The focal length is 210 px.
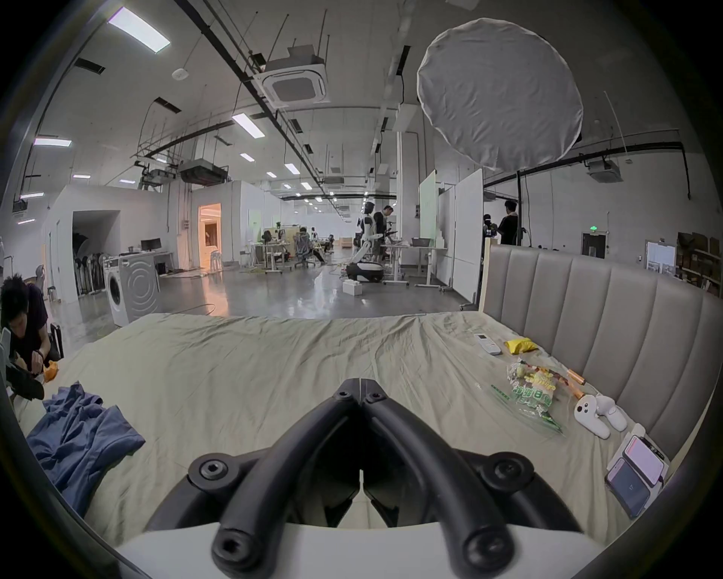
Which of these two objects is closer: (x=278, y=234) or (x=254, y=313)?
(x=254, y=313)

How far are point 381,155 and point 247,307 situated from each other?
651.7 cm

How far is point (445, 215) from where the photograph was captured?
3584 mm

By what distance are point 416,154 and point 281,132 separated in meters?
3.75

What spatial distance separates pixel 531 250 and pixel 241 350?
3.705ft

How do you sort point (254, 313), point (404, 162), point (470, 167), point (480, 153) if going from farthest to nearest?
point (470, 167) → point (404, 162) → point (254, 313) → point (480, 153)

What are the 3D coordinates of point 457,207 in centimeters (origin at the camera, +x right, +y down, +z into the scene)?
(151.1, -129.6, 300.0)

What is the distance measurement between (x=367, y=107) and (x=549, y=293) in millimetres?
6806

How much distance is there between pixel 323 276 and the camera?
483.5 cm

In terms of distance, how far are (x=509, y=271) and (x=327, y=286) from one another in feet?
10.90

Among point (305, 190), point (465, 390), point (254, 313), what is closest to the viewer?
point (465, 390)

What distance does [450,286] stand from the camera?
3.46 m

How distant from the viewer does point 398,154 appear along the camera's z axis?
17.561ft

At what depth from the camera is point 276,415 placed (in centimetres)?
38.1

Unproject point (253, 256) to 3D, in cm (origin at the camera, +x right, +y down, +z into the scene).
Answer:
(-350.5, -108.0, 634.0)

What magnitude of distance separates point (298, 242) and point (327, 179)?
282.4 centimetres

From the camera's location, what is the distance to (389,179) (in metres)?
6.82

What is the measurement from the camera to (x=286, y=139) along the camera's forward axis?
14.910ft

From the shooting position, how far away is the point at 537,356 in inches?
21.02

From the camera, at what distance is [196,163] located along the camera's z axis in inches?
171.34

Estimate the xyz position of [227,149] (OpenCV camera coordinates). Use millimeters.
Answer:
(-4580, -4797, 5310)

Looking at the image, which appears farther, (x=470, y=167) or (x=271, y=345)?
(x=470, y=167)

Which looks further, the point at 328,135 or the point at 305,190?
the point at 305,190
